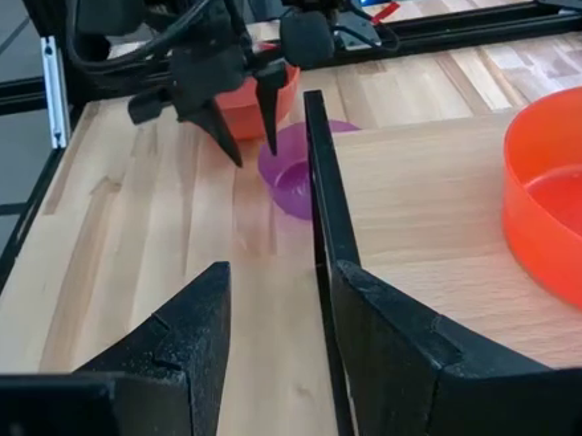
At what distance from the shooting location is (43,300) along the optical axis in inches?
15.49

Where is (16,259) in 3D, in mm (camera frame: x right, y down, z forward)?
(-292, 44, 432)

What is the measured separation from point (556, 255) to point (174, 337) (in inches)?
6.52

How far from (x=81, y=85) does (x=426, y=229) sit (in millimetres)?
582

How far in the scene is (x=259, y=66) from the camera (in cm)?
36.4

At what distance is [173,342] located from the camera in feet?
0.211

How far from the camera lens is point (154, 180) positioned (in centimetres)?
49.8

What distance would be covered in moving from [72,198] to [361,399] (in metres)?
0.489

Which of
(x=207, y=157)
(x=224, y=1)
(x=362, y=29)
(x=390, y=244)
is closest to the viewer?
(x=390, y=244)

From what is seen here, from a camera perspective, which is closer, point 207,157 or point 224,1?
point 224,1

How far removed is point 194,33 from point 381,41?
15.27 inches

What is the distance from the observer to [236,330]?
0.361 m

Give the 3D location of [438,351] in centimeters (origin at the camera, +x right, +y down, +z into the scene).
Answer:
(2.2, 2.0, 6.7)

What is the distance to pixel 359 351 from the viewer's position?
0.089 meters

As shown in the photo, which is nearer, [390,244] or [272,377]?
[390,244]

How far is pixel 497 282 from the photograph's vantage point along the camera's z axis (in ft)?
0.678

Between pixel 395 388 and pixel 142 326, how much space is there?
44 millimetres

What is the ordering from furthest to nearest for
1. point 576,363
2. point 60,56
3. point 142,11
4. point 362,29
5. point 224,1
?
point 362,29 → point 60,56 → point 224,1 → point 142,11 → point 576,363

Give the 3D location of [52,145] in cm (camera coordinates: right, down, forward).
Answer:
(-32.8, -10.0, 56.2)

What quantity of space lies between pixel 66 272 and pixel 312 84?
403 mm

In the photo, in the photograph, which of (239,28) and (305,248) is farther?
(305,248)

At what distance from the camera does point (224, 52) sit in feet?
1.000

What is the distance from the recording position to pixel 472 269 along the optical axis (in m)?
0.212
